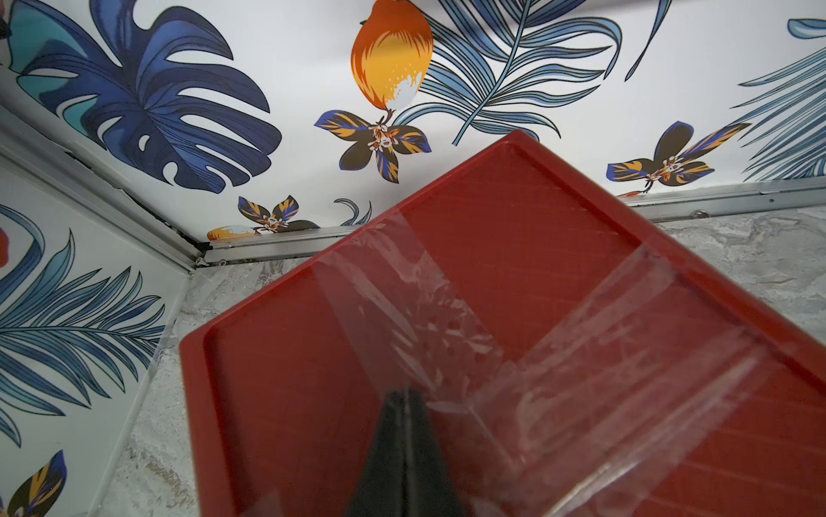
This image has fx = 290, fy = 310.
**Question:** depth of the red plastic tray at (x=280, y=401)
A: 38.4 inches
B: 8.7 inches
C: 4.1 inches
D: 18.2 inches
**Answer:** C

